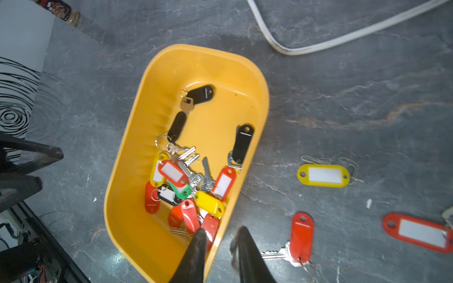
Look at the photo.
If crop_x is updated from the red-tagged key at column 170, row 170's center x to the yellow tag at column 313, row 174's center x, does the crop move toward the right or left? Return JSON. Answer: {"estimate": "right"}
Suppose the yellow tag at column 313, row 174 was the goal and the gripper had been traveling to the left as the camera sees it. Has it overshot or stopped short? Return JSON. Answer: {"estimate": "overshot"}
